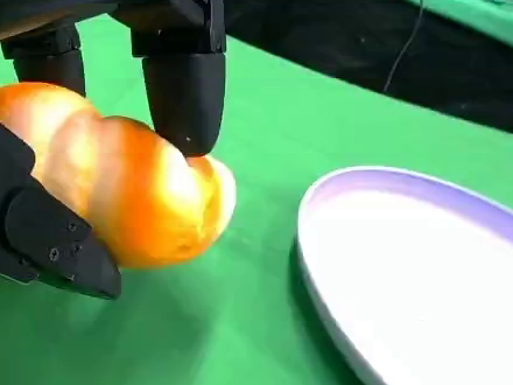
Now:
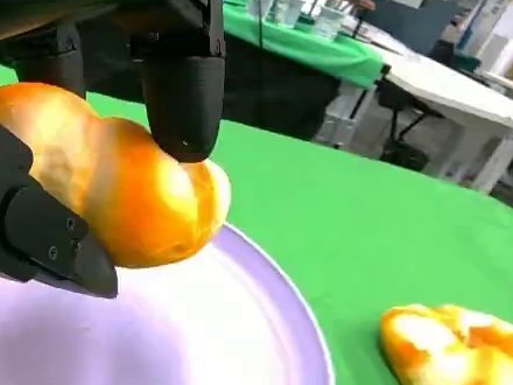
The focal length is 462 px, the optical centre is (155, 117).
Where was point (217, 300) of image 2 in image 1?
out of view
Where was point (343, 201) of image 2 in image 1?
out of view
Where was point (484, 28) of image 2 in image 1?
out of view
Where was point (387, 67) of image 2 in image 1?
out of view
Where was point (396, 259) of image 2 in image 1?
out of view
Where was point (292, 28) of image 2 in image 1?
out of view
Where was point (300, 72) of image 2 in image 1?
out of view
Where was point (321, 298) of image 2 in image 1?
out of view
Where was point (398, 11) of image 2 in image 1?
out of view
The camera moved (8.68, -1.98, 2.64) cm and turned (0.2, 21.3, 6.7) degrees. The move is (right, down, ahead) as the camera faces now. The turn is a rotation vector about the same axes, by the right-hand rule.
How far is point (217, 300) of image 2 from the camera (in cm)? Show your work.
Match in image 1: out of view, so can't triangulate
Depth ≈ 27.2 cm
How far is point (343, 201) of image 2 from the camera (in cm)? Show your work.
Match in image 1: out of view, so can't triangulate
Depth ≈ 46.8 cm
